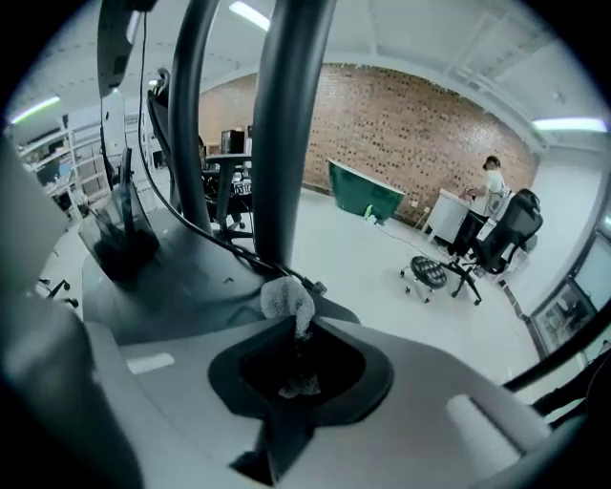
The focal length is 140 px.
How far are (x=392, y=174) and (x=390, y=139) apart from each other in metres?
0.581

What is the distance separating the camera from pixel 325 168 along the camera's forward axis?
2602 mm

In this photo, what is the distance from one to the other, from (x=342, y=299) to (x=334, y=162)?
6.516 feet

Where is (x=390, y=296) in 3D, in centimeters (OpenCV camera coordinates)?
(66.5, 39.9, 100.3)

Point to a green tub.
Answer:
[363, 195]

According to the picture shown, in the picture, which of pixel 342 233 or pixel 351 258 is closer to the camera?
pixel 351 258

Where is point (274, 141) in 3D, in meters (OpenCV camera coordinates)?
(-0.024, -0.078, 0.095)

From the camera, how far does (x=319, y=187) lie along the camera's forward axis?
2846 mm

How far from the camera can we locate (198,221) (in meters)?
0.242

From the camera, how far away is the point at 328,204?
2391 millimetres

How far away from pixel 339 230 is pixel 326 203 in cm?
88.8

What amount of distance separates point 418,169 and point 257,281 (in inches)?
114.44

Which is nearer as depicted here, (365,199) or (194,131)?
(194,131)

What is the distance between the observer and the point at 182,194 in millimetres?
205

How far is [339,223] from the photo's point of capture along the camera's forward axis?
1865 mm

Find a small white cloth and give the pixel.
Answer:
[285,297]

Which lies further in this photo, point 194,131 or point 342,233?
point 342,233

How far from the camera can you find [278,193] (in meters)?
0.120

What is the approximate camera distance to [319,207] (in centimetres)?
221.9
